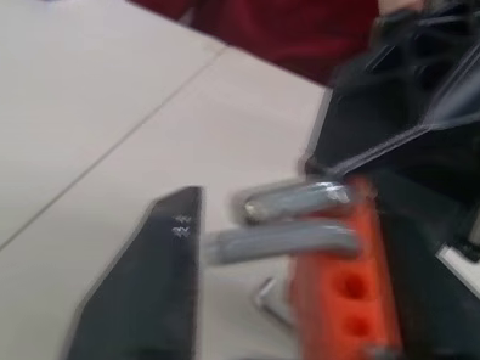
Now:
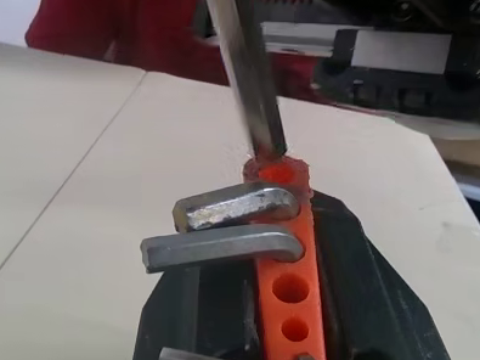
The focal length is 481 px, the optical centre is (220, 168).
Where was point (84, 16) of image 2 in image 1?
out of view
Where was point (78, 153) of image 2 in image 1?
[161, 96]
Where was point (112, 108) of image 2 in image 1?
[194, 67]
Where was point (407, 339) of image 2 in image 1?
on the gripper
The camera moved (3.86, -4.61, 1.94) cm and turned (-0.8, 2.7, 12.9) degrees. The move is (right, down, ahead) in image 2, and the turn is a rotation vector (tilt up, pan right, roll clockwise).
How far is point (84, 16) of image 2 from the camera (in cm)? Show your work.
Same point in image 1: out of view, so can't triangulate
Depth by eye ≈ 74.8 cm
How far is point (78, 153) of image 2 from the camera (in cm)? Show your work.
Same point in image 1: (161, 96)
Lens distortion: small
With the camera's turn undone = (161, 96) rotated by (0.8, -2.7, -12.9) degrees = (122, 106)
Parallax in y = 106 - 153 = -47 px
Pixels from centre = 106 - 168 = -62 px
Depth = (focal length * move down - pixels from centre * move ahead) / parallax = (481 * (-4.61) - (-62) * 1.94) / (-47) = (-2217.41 - (-120.28)) / (-47) = -2097.13 / (-47) = 44.6 cm
